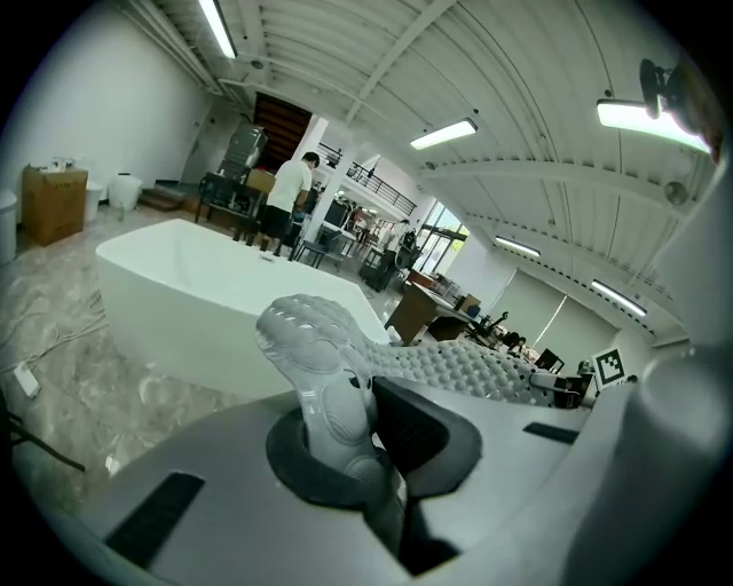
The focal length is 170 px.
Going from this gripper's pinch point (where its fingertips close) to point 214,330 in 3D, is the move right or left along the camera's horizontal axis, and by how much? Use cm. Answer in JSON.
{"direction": "left", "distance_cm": 57.4}

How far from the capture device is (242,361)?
0.611m

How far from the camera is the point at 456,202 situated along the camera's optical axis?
153.73 inches

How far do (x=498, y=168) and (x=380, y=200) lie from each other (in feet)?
12.375

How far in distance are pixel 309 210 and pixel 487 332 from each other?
17.046 feet

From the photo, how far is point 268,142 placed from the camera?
2.857 m

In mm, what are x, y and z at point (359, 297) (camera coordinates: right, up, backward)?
(-59, -43, -1221)

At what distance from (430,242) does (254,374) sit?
5690mm

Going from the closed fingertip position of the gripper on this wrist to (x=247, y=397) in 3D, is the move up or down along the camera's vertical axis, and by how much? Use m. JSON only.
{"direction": "down", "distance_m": 0.511}

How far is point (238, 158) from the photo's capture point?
2241mm

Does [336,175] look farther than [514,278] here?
No

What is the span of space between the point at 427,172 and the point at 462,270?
3518 mm

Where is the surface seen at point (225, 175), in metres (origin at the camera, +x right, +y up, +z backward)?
(-2.523, 2.052, -2.192)

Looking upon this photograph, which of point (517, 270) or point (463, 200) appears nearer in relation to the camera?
point (463, 200)

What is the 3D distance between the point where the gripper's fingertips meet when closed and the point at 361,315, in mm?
887

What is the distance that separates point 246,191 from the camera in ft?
7.649

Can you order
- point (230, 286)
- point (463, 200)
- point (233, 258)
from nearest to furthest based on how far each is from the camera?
point (230, 286) < point (233, 258) < point (463, 200)

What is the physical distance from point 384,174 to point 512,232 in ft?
12.861

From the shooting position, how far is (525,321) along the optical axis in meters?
3.871

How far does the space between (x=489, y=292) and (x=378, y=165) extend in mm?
5228

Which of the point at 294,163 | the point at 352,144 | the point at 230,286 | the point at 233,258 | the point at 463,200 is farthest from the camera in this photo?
the point at 463,200

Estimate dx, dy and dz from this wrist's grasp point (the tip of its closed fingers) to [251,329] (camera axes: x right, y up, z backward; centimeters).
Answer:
(-43.4, -8.7, -44.7)

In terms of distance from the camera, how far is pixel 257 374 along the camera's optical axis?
67.1 cm

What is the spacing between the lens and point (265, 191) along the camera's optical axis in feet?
8.537

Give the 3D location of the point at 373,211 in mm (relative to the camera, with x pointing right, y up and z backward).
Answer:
(210, 2573, -5249)

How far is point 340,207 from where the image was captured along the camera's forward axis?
344.2 centimetres
